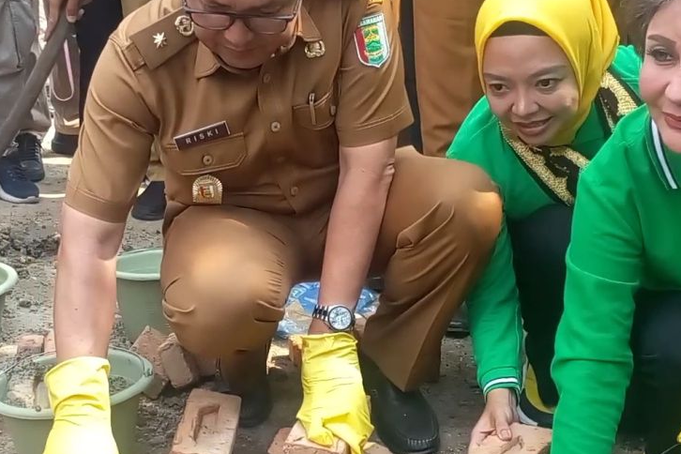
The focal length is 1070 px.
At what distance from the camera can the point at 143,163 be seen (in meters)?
2.43

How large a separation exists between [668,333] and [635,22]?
25.1 inches

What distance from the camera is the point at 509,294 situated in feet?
8.75

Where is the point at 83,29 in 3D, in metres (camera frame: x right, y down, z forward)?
(-1.05, -0.81, 4.39)

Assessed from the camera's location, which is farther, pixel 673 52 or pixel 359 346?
pixel 359 346

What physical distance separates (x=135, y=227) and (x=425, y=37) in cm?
155

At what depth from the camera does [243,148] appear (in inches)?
100

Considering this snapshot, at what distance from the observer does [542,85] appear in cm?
247

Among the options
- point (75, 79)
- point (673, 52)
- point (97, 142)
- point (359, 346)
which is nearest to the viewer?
point (673, 52)

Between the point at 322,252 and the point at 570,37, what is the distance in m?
0.82

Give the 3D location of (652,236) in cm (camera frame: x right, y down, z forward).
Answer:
(62, 2, 216)

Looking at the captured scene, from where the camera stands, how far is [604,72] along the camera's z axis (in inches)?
104

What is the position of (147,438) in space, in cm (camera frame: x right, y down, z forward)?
(-50, 54, 273)

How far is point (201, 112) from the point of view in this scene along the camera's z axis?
8.06 ft

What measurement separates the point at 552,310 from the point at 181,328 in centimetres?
94

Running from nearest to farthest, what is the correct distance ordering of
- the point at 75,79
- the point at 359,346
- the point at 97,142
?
the point at 97,142, the point at 359,346, the point at 75,79

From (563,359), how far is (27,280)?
2.26 m

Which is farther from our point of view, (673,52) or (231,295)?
(231,295)

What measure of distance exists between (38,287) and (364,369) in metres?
1.44

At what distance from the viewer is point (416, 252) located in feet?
8.60

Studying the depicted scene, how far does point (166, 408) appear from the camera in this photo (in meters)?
2.87

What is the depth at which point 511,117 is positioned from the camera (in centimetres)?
250
